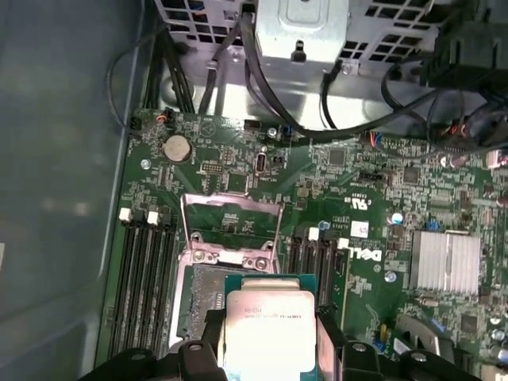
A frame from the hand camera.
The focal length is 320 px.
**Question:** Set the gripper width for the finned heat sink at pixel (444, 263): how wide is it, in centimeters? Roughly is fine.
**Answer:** Best guess: 5 centimeters.

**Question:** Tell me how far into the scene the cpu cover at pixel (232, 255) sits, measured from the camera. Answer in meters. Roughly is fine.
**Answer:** Depth: 0.23 meters.

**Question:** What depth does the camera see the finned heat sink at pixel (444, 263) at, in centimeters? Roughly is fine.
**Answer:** That's 23 centimeters.

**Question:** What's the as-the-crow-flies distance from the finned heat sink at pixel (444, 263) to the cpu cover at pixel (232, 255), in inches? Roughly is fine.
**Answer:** I'd say 6 inches.

